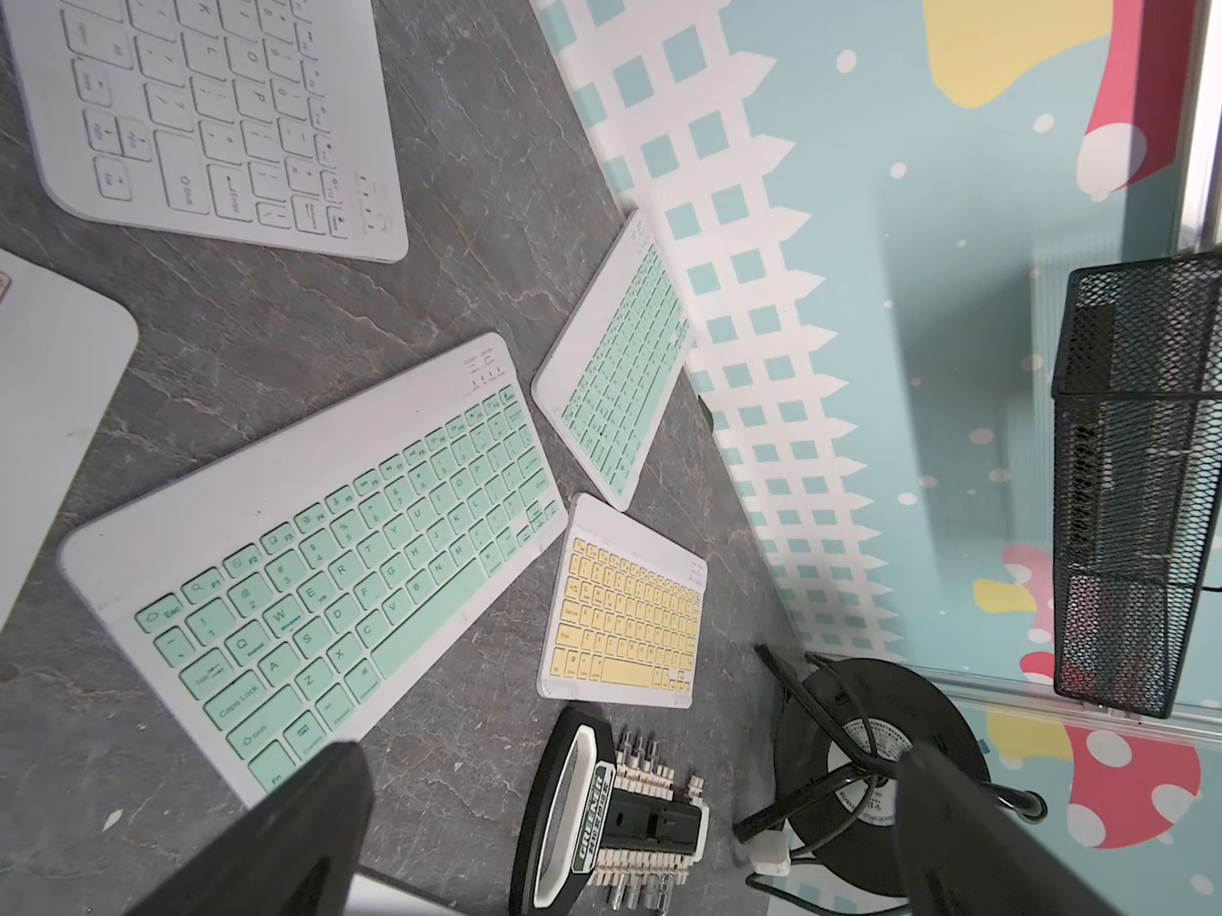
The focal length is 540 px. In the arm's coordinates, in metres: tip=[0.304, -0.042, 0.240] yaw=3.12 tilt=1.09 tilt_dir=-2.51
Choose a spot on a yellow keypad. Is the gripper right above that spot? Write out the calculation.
Yellow keypad: at (627, 636)
Spot straight below the gripper: (161, 639)
Gap right in the image ≈ 0.333 m
Gap up in the image ≈ -0.050 m
Image right, in the arm's axes = (cos(yaw), sin(yaw)) = (cos(3.12), sin(3.12)) = (-1.000, 0.022)
Image up, in the arm's axes = (-sin(yaw), cos(yaw)) = (-0.022, -1.000)
Move = gap right · image right + gap up · image up = 0.333 · (-1.000, 0.022) + (-0.050) · (-0.022, -1.000) = (-0.332, 0.057) m
Target = tip + move = (0.304, -0.042) + (-0.332, 0.057) = (-0.028, 0.015) m
Distance to move = √((-0.332)² + 0.057²) = 0.337 m
Lined up (within 0.02 m)? 0.337 ≥ 0.02, so no
